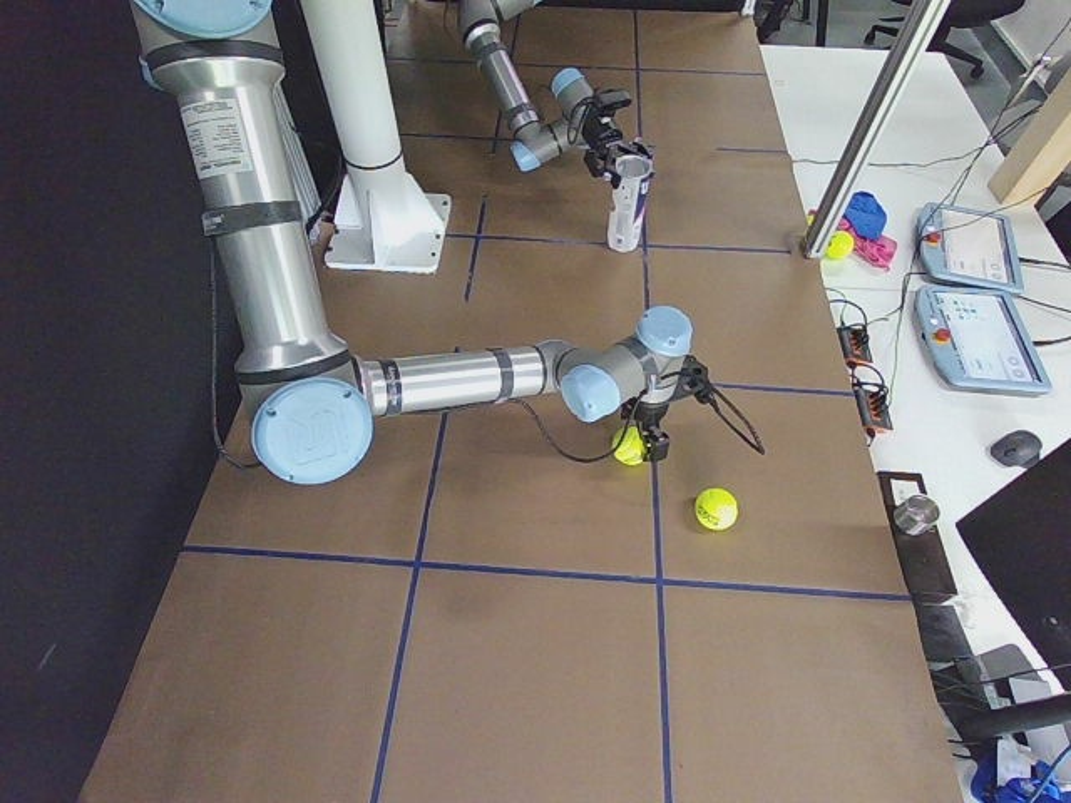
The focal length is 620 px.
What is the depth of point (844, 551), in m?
1.038
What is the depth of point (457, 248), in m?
1.461
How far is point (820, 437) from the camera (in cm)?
116.3
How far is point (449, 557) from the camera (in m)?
1.033
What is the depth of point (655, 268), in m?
1.427
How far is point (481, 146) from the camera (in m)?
1.701
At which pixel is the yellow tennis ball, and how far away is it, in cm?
(717, 507), 101.9 cm
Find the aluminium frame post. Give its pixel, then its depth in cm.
(906, 62), 105.9 cm
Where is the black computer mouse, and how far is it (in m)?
(1018, 447), 1.248 m
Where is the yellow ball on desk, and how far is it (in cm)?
(840, 246), 154.9 cm
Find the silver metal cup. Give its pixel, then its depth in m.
(916, 514), 1.088 m
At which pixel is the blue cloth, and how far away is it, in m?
(864, 211), 1.681 m
